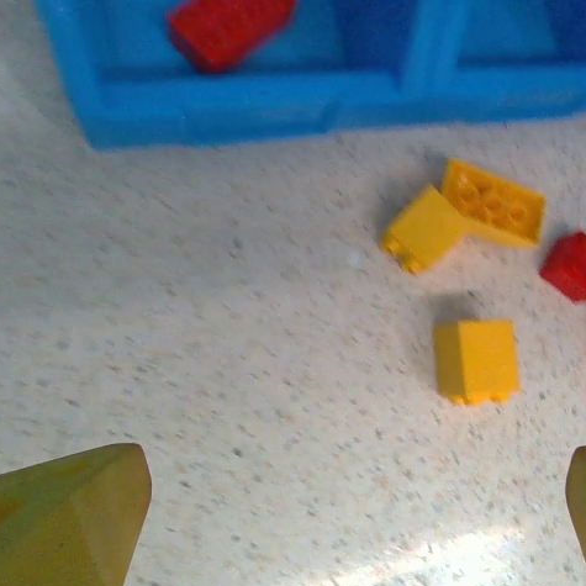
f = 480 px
Q1. Relative to the gripper's current aim, how far over and up or down is the blue tray at (353, 62) in m? Number only. Count right and up as positive.
A1. [-0.003, +0.067]

Q2. How deep is the blue tray at (353, 62) relative to the fingertips, in the gripper's pointing direction in m? Number only.
A2. 0.234

